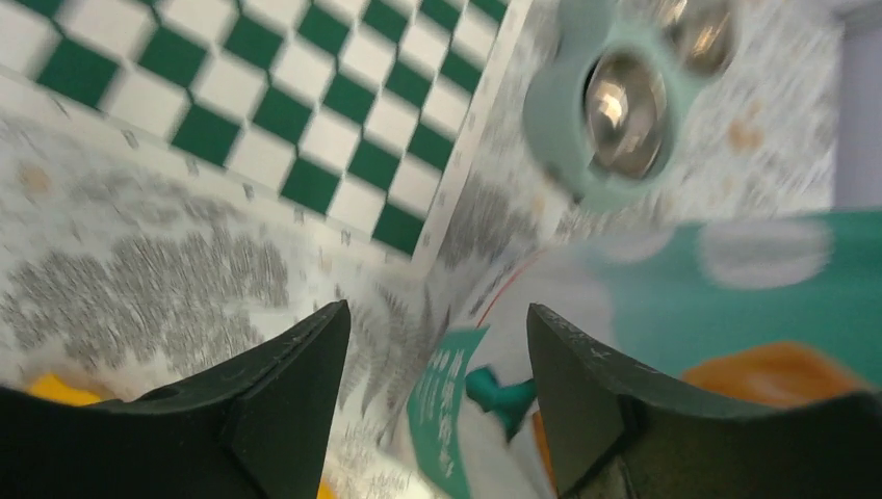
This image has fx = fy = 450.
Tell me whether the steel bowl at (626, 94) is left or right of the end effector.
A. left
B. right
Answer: B
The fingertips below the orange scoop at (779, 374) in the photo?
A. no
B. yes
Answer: A
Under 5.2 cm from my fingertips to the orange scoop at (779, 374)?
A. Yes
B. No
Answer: B
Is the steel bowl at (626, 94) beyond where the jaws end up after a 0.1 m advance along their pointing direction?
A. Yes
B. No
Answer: A
